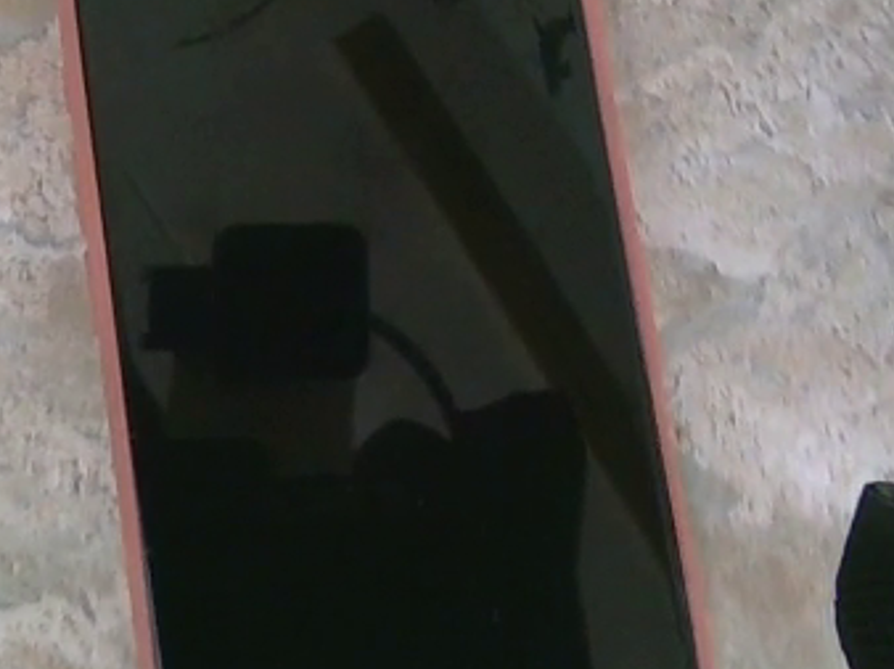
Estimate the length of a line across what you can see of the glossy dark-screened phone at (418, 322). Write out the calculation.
True span ≈ 7.6 cm
Edges: (104, 362), (644, 294)
Span in the image = √((644 − 104)² + (362 − 294)²) = 544 px
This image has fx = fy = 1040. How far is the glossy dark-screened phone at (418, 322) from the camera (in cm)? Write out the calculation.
Depth = focal length × true span ÷ span in the image = 1040 × 7.6 ÷ 544 = 14.5 cm
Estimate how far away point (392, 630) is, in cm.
13.9
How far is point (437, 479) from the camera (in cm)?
14.1
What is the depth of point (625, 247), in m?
0.147
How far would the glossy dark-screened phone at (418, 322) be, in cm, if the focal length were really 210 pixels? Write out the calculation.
Depth = focal length × true span ÷ span in the image = 210 × 7.6 ÷ 544 = 2.9 cm
